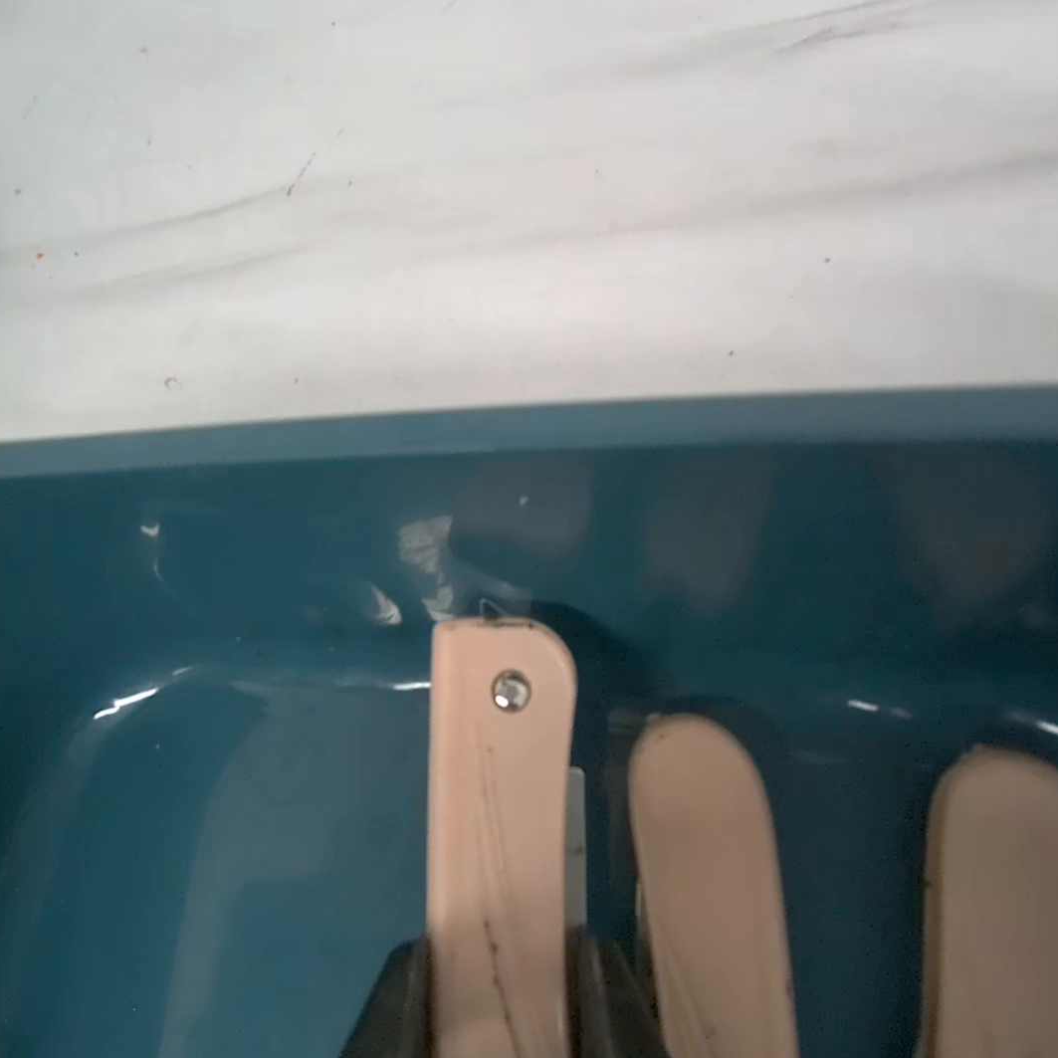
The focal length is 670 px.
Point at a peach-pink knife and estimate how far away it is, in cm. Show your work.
Pixel: (495, 806)
Endpoints: (426, 907), (566, 905)
Size in the image = √((566 − 426)² + (907 − 905)²) = 140 px
Real size ≈ 1.9 cm
Depth = focal length × real size ÷ size in the image = 670 × 1.9 ÷ 140 = 9.1 cm
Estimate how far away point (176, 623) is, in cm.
13.4
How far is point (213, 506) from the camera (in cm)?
9.9
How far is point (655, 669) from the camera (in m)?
0.116
